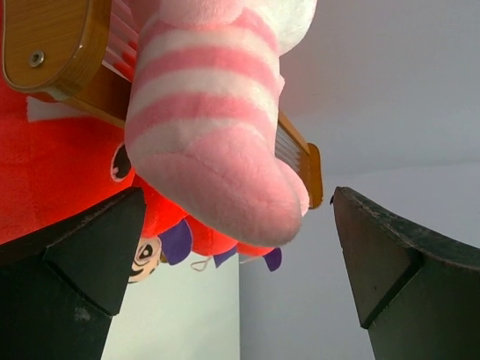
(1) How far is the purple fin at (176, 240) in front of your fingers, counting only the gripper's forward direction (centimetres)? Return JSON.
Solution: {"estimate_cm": 4.4}
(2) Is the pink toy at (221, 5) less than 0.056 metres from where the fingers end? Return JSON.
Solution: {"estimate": false}
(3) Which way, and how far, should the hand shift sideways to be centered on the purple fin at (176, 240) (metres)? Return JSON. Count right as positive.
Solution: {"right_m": -0.058}
